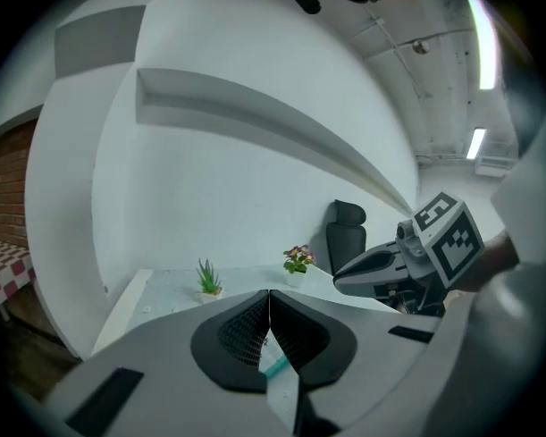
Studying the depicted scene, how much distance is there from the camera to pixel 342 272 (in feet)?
0.610

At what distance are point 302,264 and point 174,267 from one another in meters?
0.512

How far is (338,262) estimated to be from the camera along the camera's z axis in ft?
2.564

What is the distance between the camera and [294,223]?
29.69 inches

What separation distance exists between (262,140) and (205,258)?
23.75 inches

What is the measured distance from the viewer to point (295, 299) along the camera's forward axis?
3.48 inches

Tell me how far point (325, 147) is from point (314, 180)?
250 mm

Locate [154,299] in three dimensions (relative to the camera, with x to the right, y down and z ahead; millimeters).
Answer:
(-328, 224, 260)

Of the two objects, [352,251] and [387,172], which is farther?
[387,172]

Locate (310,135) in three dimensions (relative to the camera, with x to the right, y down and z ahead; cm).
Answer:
(21.6, -47.6, 69.1)

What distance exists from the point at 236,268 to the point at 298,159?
0.652m

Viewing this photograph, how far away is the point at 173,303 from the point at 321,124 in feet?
2.984

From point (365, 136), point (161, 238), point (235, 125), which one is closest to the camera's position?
point (161, 238)

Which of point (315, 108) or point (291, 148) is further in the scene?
point (291, 148)

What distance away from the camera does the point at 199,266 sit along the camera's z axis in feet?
1.699

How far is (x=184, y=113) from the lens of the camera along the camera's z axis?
0.409 metres

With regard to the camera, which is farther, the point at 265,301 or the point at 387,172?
the point at 387,172

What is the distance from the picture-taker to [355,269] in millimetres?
184

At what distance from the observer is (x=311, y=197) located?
0.795m

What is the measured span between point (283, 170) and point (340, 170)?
0.513 meters

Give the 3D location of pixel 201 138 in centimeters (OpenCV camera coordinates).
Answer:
(-28.8, -33.1, 46.4)

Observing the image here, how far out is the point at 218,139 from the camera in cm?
49.9

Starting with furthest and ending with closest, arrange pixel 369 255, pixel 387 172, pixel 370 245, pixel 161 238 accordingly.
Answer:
pixel 370 245, pixel 387 172, pixel 161 238, pixel 369 255
